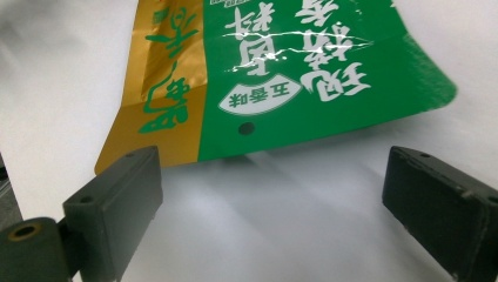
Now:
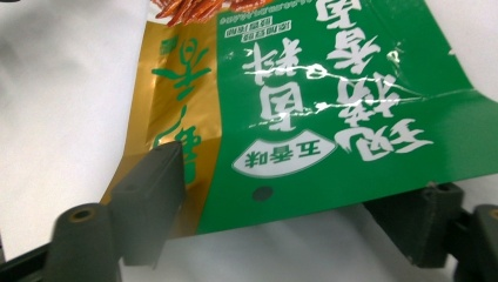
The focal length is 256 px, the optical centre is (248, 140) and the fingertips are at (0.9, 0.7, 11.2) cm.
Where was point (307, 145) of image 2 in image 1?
[278, 86]
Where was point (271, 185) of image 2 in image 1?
[253, 121]
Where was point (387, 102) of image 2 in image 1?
[342, 48]
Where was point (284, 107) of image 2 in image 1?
[260, 56]
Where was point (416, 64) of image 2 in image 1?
[366, 16]
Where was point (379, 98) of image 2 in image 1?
[337, 44]
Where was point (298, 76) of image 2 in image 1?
[272, 31]
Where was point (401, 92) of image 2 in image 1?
[353, 39]
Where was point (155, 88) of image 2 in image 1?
[149, 51]
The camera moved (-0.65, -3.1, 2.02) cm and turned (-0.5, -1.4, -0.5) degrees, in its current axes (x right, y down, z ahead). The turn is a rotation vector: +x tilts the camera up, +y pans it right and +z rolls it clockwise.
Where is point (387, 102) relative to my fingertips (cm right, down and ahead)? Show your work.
Same point in image 1: (342, 48)
Lens distortion: small
With the camera's turn undone = (342, 48) rotated by (0.5, 1.4, 0.5) degrees = (350, 45)
Parallax in y = 45 - 102 = -57 px
Pixels from centre = 45 - 140 = -95 px
Depth = (focal length * move down - pixels from centre * move ahead) / parallax = (256 * (-3.1) - (-95) * 2.02) / (-57) = (-793.6 - (-191.9)) / (-57) = -601.7 / (-57) = 10.6 cm
Right of the camera = (x - centre x) * depth / focal length = (387 - 248) * 10.6 / 256 = 5.8 cm
Down from the camera = (y - centre y) * depth / focal length = (102 - 140) * 10.6 / 256 = -1.6 cm
Offset = (right, down, depth) - fingertips = (5.8, -1.6, 10.6) - (0.9, 0.7, 11.2) = (4.9, -2.3, -0.6) cm
Would the fingertips close on that exact spot? no
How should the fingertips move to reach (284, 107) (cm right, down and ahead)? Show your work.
Same point in image 1: (260, 56)
Lens distortion: small
With the camera's turn undone = (260, 56) rotated by (0.5, 1.4, 0.5) degrees = (267, 54)
Parallax in y = 54 - 107 = -53 px
Pixels from centre = 54 - 140 = -86 px
Depth = (focal length * move down - pixels from centre * move ahead) / parallax = (256 * (-3.1) - (-86) * 2.02) / (-53) = (-793.6 - (-173.72)) / (-53) = -619.88 / (-53) = 11.7 cm
Right of the camera = (x - centre x) * depth / focal length = (284 - 248) * 11.7 / 256 = 1.6 cm
Down from the camera = (y - centre y) * depth / focal length = (107 - 140) * 11.7 / 256 = -1.5 cm
Offset = (right, down, depth) - fingertips = (1.6, -1.5, 11.7) - (0.9, 0.7, 11.2) = (0.7, -2.2, 0.5) cm
Would the fingertips close on that exact spot? no
